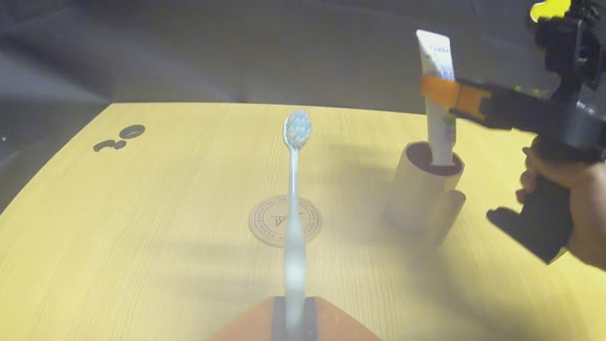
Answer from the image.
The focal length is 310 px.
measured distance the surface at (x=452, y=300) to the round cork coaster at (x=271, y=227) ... 23.1 cm.
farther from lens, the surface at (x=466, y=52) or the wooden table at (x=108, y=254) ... The surface at (x=466, y=52).
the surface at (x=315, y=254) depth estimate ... 32.9 cm.
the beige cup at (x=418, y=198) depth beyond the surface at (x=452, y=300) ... 5.5 cm.
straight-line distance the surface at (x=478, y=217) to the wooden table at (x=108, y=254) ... 50.5 cm.
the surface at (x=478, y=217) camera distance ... 40.0 cm.
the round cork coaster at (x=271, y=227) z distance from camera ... 35.9 cm.
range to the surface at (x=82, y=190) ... 37.5 cm.
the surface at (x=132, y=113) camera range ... 57.2 cm.
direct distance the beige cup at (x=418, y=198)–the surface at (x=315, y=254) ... 13.6 cm.
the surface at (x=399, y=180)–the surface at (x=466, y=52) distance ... 39.2 cm.
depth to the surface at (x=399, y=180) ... 33.9 cm.
